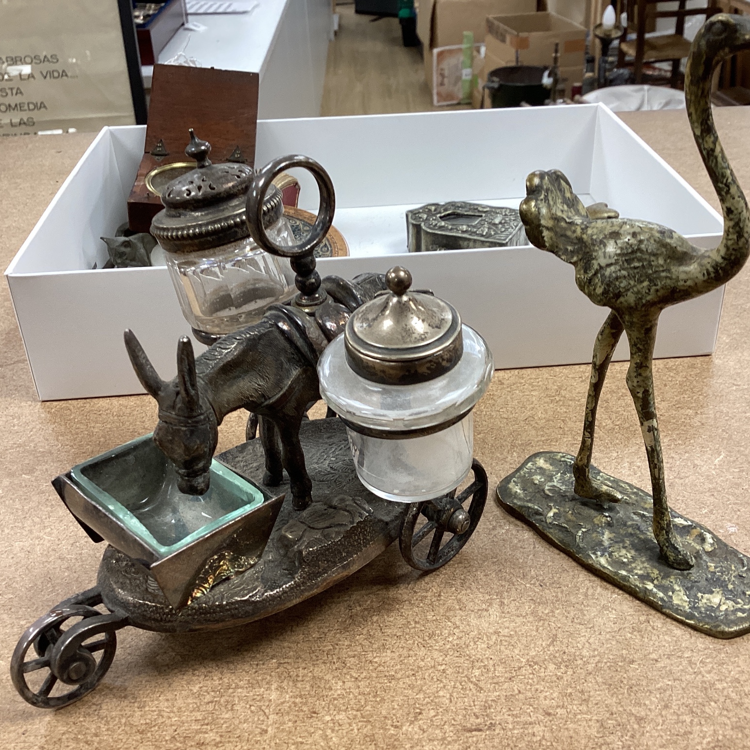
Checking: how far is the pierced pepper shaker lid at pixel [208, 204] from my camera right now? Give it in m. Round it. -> 0.45 m.
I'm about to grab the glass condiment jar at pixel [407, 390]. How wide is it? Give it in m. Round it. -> 0.06 m.
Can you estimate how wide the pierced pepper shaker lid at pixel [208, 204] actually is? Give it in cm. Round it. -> 5 cm.
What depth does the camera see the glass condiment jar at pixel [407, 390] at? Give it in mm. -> 411 mm.
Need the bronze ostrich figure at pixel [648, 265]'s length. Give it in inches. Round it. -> 7 in.
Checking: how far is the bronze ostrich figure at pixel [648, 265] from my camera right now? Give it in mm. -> 415 mm.
